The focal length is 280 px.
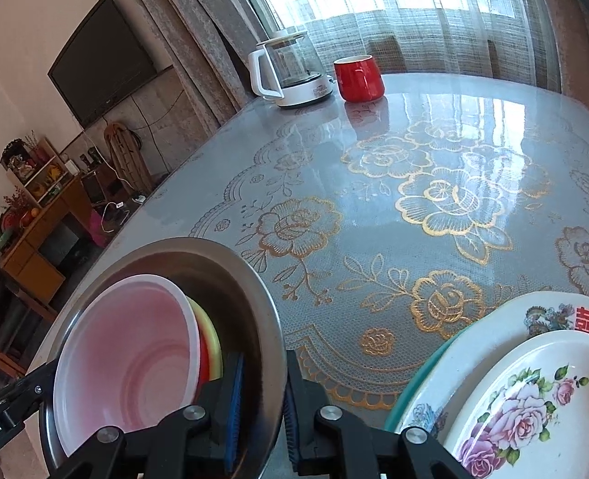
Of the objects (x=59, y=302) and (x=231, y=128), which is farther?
(x=59, y=302)

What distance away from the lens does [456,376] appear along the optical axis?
0.10 m

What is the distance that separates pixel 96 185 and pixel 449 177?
2.35 m

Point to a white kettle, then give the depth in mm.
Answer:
(289, 73), 536 mm

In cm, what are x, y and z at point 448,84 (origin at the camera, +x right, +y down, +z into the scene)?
(34.9, -35.7, 49.2)

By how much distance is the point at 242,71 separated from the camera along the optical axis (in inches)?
35.61

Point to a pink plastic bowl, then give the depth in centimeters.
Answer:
(125,352), 14.6 centimeters

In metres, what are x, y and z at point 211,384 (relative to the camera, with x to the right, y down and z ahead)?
(-0.028, 0.050, 0.086)

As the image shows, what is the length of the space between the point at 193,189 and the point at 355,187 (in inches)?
10.45

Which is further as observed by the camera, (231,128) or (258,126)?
(231,128)

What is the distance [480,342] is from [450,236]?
12.0 cm

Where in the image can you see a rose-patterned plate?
(542,426)

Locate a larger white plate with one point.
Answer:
(510, 320)

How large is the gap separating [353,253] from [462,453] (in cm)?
16.9

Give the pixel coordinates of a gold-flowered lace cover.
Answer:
[450,200]

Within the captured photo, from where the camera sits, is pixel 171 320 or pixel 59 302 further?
pixel 59 302

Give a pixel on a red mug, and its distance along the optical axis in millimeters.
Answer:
(358, 77), 450 millimeters

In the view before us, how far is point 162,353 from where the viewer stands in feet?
0.49

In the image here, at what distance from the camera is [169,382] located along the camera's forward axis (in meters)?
0.14

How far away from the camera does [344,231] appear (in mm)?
252

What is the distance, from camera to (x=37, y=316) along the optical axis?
164.9 cm

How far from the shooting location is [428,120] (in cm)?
37.6

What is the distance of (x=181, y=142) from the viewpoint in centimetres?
148.7
